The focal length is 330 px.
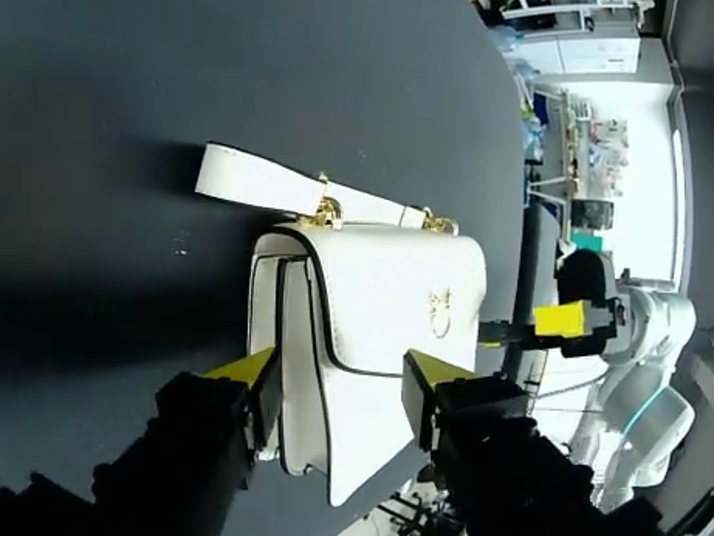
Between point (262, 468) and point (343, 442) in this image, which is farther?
point (262, 468)

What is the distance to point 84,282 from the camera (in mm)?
94

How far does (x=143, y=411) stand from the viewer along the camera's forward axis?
0.384 feet

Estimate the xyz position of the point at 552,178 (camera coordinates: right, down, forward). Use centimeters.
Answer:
(284.7, -121.9, 402.3)

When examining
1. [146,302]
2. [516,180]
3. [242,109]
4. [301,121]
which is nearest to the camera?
[146,302]

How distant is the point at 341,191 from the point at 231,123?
3.11 inches

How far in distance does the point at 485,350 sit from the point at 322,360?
0.489 meters

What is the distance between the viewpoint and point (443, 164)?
31.4 centimetres

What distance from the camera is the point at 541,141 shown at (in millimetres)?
3655

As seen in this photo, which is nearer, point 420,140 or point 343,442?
point 343,442

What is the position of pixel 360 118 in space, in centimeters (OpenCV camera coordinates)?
(0.3, -10.1, 20.6)

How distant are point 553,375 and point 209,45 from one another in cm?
522.0

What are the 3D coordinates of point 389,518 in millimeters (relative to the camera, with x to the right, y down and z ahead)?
(280, 1992, 2033)

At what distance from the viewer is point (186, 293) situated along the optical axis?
0.132m

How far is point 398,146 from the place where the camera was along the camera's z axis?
247 millimetres

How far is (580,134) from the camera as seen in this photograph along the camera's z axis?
12.648 ft

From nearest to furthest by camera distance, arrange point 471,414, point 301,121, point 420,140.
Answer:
1. point 471,414
2. point 301,121
3. point 420,140

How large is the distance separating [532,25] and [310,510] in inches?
174.08

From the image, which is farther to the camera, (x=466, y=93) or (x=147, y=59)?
(x=466, y=93)

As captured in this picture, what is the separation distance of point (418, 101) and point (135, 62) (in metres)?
0.239

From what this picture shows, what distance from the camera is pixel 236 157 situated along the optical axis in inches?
4.33

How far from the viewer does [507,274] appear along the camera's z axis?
1.962ft

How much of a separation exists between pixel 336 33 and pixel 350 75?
3.2 cm
